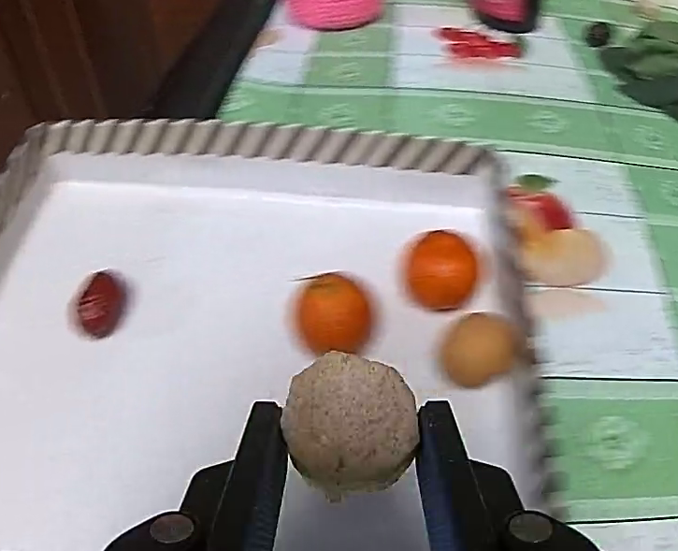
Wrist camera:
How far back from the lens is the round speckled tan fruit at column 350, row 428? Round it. approx. 11 centimetres
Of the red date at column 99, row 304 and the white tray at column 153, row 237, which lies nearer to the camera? the red date
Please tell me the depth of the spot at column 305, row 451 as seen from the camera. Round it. approx. 11 centimetres
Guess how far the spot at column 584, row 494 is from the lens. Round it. approx. 18 centimetres
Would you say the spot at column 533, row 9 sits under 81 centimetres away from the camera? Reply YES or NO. YES
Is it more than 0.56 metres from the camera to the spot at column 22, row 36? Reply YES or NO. YES
